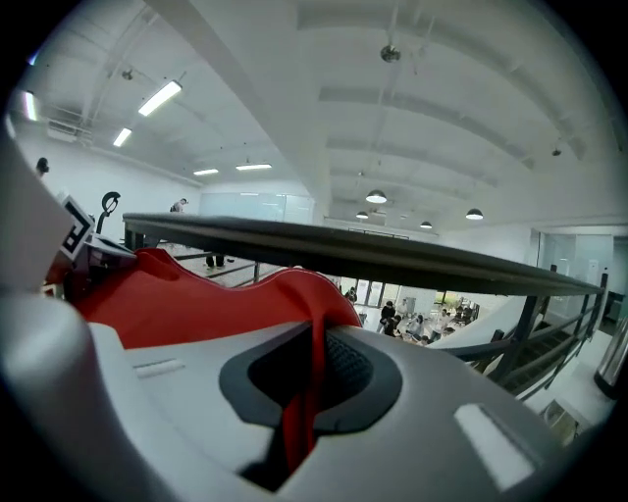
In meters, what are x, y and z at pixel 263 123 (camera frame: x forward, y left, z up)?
(1.285, 0.582, 1.398)

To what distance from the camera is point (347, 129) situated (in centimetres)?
286.1

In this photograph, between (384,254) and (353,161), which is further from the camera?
(353,161)

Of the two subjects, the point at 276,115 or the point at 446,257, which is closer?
the point at 446,257

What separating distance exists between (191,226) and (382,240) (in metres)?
0.375

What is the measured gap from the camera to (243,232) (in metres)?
0.241

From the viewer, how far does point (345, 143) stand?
3.302 m

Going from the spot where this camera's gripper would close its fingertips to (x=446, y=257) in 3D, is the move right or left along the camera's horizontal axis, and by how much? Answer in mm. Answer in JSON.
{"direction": "right", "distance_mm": 215}

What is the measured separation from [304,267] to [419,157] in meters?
4.594

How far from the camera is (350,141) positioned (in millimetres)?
3197

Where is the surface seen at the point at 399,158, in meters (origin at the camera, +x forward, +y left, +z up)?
(3.296, -2.236, 2.458)

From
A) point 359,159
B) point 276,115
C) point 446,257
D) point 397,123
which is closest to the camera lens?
point 446,257

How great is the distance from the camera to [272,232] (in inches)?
9.18

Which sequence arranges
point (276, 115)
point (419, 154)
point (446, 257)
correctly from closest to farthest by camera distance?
point (446, 257)
point (276, 115)
point (419, 154)

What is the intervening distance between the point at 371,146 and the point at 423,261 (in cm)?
418.5

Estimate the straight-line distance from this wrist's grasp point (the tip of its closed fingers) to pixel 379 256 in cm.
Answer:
14.8

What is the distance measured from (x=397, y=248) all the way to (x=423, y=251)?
0.044m

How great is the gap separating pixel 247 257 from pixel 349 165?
475.6cm

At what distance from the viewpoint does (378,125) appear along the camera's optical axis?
8.283ft

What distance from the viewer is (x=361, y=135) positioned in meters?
2.944

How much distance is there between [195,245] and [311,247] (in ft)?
0.867

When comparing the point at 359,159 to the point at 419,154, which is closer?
the point at 419,154

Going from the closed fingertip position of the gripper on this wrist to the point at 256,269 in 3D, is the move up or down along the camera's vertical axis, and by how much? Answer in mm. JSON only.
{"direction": "down", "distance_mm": 186}

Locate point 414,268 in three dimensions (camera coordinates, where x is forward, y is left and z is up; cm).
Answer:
(20.1, -14.9, -2.8)

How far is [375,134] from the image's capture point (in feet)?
9.230

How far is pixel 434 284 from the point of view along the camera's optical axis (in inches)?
8.00

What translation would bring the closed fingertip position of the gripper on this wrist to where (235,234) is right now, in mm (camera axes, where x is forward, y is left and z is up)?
(138, 138, 80)
